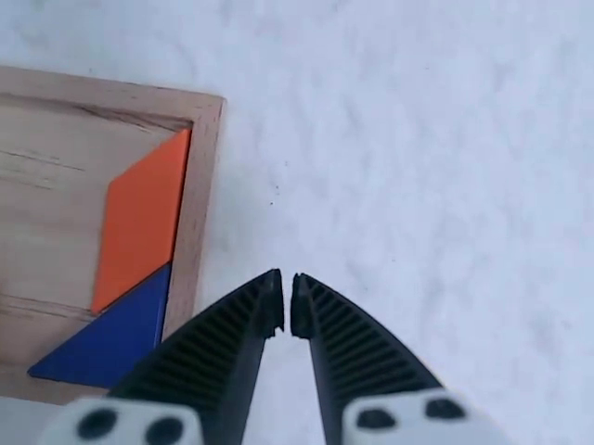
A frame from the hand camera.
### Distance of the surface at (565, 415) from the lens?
About 16.3 cm.

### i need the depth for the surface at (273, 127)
Depth: 15.6 cm.

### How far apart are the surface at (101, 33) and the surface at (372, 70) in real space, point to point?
Straight line: 10.0 cm.

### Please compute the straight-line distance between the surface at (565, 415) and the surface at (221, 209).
Just about 15.6 cm.

